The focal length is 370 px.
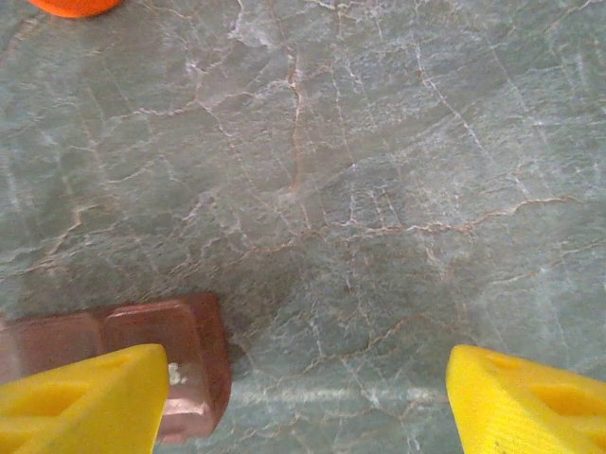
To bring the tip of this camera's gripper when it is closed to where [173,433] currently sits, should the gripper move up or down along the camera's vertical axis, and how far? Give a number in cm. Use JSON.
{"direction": "down", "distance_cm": 2.3}

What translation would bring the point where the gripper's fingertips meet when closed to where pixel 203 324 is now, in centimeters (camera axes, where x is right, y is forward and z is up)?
(-3.0, 1.4, 0.6)

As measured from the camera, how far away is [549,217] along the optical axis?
0.108 m

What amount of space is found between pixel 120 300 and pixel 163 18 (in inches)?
3.79

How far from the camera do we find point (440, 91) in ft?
0.362

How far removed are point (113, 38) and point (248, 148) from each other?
0.060 m

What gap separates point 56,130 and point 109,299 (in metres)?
0.062

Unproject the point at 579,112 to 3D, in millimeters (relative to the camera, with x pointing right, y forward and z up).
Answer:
(78, 106, 32)

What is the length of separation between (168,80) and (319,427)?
0.410 feet

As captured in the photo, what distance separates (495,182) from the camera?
11.0cm

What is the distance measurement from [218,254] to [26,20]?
105 millimetres

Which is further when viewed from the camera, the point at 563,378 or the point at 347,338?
the point at 347,338

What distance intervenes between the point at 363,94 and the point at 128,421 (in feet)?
0.340

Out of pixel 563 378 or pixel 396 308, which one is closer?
pixel 563 378

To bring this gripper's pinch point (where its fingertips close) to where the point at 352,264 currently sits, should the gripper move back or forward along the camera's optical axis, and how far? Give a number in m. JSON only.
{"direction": "forward", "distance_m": 0.023}

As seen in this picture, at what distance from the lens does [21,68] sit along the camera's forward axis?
0.421 ft

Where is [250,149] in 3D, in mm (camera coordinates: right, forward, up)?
(-18, 119, 24)

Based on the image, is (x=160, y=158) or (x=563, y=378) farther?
(x=160, y=158)

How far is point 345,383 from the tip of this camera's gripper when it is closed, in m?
0.033

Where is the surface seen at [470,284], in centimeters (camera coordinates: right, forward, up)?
(5.0, 11.2, -1.8)

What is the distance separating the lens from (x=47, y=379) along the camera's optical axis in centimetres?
7.1

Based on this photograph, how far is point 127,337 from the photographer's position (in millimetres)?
103

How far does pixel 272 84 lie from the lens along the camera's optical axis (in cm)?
11.7

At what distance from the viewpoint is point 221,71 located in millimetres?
119

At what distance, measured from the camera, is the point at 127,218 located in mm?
126
